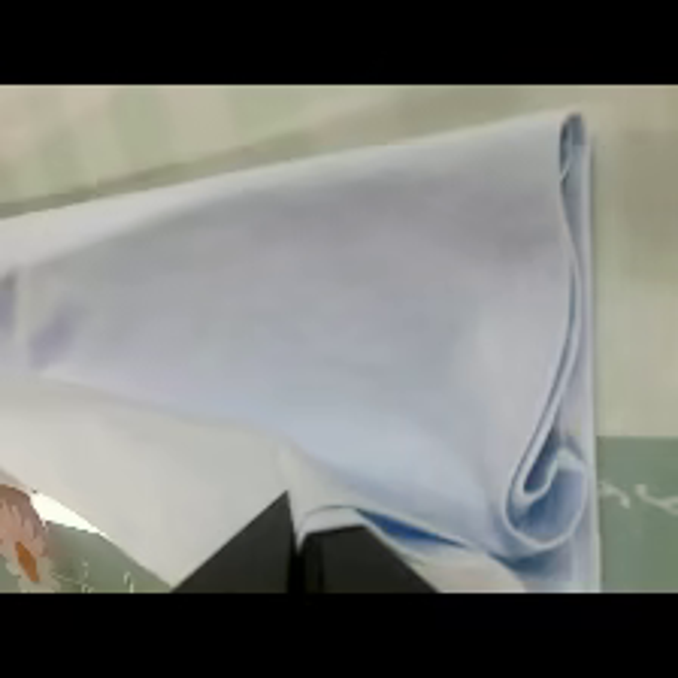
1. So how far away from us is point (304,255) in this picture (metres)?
about 0.256 m
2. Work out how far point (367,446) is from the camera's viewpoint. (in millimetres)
about 263 mm
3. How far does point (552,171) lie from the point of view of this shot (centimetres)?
about 19.6 cm
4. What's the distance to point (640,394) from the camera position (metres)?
about 0.202 m
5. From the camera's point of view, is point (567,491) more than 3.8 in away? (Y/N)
Y
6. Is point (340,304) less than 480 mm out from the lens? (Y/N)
Y
